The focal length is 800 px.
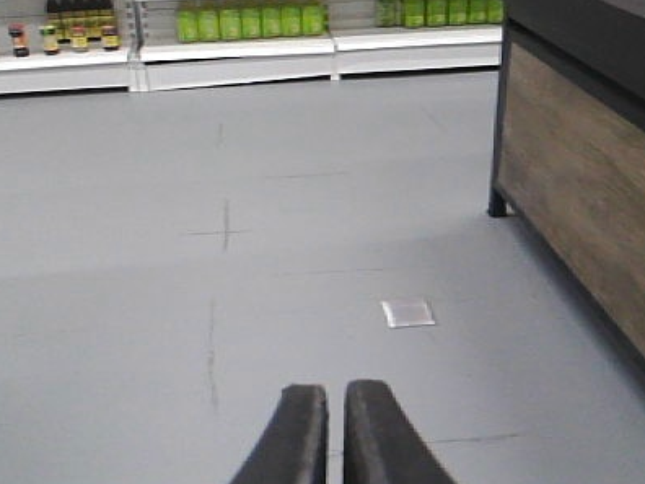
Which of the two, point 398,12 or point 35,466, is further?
point 398,12

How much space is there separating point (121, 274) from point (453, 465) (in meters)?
1.099

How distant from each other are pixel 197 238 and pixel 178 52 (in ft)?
5.473

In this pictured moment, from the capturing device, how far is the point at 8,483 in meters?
1.484

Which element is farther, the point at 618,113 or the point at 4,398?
the point at 4,398

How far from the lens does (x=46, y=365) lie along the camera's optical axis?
1.806m

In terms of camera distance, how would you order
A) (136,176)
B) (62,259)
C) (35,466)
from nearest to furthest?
(35,466) < (62,259) < (136,176)

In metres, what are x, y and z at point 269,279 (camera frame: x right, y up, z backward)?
(-0.141, -0.100, -2.135)

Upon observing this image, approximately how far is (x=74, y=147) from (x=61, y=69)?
0.776m

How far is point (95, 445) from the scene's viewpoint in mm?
1563

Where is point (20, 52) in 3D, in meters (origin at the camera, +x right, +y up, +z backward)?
(-1.393, 0.873, -3.754)

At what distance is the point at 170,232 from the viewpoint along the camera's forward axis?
7.900 ft

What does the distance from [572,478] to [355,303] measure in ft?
2.367

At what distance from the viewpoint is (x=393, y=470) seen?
0.091 meters

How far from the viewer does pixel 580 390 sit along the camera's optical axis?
1.652 m

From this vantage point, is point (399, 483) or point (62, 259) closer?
point (399, 483)

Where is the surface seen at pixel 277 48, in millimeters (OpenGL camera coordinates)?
(-212, 914, -3803)

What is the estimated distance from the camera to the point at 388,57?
3837 millimetres

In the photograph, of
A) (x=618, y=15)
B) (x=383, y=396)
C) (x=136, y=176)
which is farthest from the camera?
(x=136, y=176)

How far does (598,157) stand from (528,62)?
0.455 meters

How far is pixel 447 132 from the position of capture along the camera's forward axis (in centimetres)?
313.1

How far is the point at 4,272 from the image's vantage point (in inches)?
86.91

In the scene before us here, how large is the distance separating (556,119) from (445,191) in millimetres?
765
